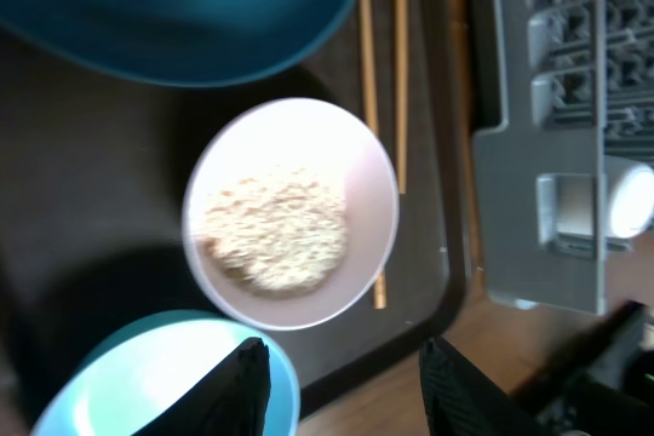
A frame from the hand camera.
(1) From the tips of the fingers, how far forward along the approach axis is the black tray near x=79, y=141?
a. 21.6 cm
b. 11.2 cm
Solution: b
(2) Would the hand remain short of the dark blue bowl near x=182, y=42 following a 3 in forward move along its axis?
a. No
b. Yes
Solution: b
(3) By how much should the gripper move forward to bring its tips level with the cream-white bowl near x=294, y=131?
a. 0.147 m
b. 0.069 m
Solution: a
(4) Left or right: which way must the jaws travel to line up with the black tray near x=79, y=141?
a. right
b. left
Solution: b
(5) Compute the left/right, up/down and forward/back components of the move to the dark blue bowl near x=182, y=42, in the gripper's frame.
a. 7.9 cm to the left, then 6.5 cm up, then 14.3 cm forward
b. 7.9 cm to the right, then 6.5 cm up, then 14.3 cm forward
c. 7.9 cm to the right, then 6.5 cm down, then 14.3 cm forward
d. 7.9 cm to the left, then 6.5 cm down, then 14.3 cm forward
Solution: a
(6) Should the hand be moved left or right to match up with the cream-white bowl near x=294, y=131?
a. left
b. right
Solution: a
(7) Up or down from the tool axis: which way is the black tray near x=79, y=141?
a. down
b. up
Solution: b
